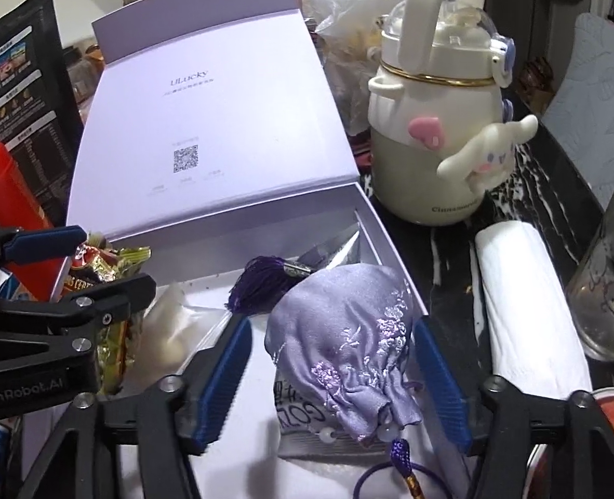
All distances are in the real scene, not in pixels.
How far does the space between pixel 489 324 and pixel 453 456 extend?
0.276 ft

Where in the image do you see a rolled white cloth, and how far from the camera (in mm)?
[526,311], 147 mm

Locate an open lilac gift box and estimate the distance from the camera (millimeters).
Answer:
(382, 238), 167 millimeters

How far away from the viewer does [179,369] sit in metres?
0.18

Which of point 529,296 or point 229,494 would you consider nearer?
point 229,494

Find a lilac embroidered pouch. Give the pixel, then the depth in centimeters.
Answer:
(345, 337), 10.5 centimeters

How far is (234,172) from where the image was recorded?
0.20 m

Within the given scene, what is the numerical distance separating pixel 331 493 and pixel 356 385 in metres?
0.08

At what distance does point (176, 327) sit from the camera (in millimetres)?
198

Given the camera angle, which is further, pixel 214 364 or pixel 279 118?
pixel 279 118

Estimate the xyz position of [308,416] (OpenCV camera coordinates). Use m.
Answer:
(-0.001, 0.075, 0.130)

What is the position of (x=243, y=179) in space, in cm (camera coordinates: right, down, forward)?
(-4.0, -4.4, 19.6)

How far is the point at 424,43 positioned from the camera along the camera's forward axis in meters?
0.13

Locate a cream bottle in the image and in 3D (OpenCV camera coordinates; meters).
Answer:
(438,139), at (0.074, -0.063, 0.164)

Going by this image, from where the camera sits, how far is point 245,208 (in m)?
0.19

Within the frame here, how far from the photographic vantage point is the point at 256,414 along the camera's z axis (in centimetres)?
15.8

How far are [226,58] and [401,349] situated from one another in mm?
261

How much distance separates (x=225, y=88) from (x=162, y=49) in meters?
0.11

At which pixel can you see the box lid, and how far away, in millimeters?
(204, 129), 211 millimeters

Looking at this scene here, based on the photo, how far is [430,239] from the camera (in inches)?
8.97

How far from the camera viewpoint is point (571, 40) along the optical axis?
1.07 meters

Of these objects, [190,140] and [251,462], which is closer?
[251,462]
